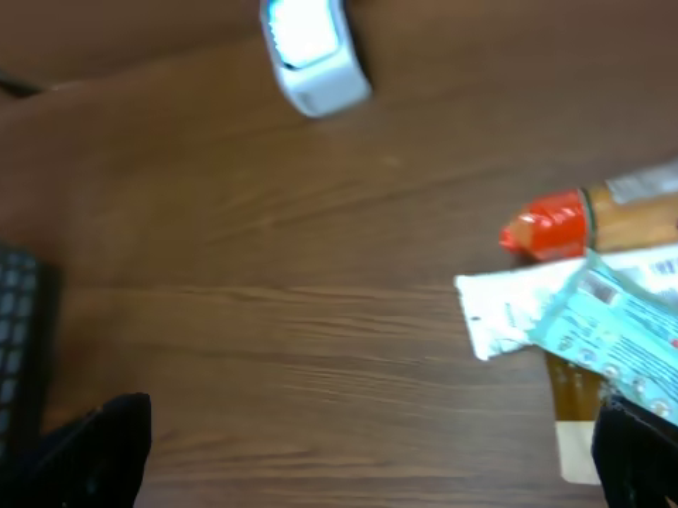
- camera range to pixel <560, 229> (inches): 13.2
- range to pixel <640, 442> (inches): 3.0
- farther item, pixel <387, 480> vs pixel <293, 79>: pixel <293, 79>
- pixel <72, 162> distance from viewpoint (inches): 30.8
- estimated 3D distance, pixel <640, 442> to pixel <560, 229> (inches): 11.4
- pixel <366, 435> depth from viewpoint (inches): 17.0
- pixel <16, 280> z distance from camera (inches): 25.2
- pixel <366, 435> distance from pixel <16, 280> (inches): 20.5
